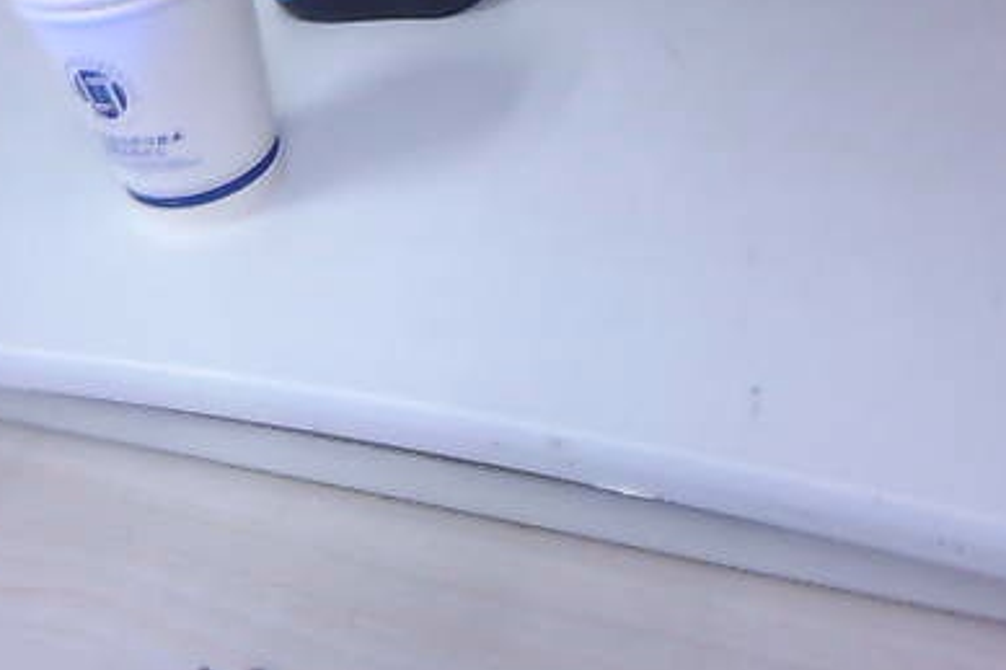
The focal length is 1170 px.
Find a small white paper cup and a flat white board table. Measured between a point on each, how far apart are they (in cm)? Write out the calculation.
Small white paper cup: at (146, 60), depth ≈ 34.5 cm
Flat white board table: at (748, 265), depth ≈ 31.8 cm
Offset across the image ≈ 17.8 cm
Depth offset = 34.5 - 31.8 = 2.7 cm
Straight-line distance = sqrt(offset across the image^2 + depth offset^2) = sqrt(17.8^2 + 2.7^2) = 18.0 cm
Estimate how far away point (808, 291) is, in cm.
30.6
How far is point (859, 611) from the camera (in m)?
0.296
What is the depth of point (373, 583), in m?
0.338
